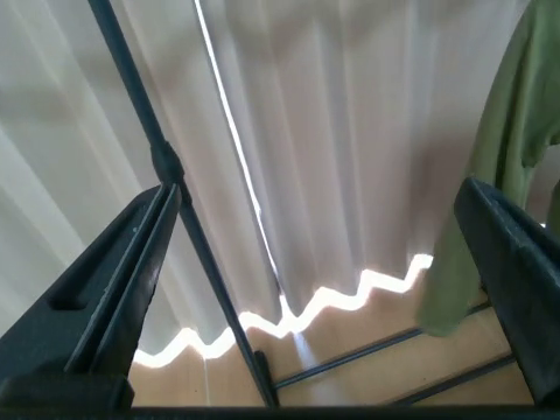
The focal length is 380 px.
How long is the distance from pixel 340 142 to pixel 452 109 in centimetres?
24.5

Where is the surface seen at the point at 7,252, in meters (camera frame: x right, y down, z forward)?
(-0.542, 0.085, 0.765)

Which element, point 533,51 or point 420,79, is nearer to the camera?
point 533,51

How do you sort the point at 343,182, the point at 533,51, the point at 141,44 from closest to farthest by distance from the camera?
the point at 533,51 < the point at 141,44 < the point at 343,182

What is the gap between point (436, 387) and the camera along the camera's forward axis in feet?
2.99

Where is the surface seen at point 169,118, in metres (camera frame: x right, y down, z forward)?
(-0.191, -0.161, 0.668)

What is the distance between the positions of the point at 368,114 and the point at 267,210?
11.37 inches

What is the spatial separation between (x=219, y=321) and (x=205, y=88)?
2.124ft

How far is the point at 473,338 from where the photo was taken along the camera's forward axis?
0.98m

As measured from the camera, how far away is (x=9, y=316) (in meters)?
0.87

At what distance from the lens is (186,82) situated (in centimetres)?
62.9

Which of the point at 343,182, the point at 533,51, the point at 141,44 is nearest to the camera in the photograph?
the point at 533,51

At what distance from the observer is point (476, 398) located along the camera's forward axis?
2.917 ft

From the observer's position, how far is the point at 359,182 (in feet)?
2.80

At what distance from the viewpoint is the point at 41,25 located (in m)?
0.54

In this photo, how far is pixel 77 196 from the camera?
0.72 m

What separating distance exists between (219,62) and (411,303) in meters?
0.85

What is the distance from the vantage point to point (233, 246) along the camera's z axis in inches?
34.73

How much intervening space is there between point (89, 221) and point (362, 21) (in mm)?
628

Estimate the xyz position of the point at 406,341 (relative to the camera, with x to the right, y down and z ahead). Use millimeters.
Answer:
(340, 351, 1007)

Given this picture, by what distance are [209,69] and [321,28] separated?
0.20 meters

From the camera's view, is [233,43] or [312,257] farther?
[312,257]

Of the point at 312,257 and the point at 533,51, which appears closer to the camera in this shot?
the point at 533,51
